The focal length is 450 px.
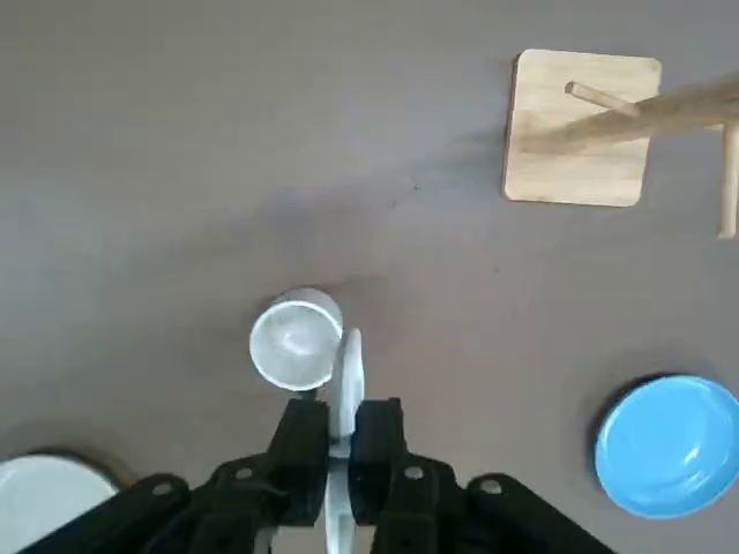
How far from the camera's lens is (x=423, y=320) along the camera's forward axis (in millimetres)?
540

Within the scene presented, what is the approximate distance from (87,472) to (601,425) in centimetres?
64.7

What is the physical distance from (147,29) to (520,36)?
39.9cm

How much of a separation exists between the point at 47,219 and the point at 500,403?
22.76 inches

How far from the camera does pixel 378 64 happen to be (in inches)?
18.97

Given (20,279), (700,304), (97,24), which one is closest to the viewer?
(97,24)

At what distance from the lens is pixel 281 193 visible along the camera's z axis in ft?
1.655

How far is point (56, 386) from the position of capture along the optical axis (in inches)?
21.17

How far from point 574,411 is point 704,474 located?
0.650ft

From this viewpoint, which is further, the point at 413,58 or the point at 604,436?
the point at 604,436

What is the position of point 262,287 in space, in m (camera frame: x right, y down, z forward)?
(-0.129, 0.007, 0.525)

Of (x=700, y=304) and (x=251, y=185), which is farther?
(x=700, y=304)

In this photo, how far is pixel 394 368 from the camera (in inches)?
21.66

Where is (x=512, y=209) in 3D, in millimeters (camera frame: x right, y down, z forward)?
(161, -84, 518)

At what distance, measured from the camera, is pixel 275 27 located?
1.546 feet

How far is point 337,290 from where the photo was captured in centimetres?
52.9

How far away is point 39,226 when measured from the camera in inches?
19.73
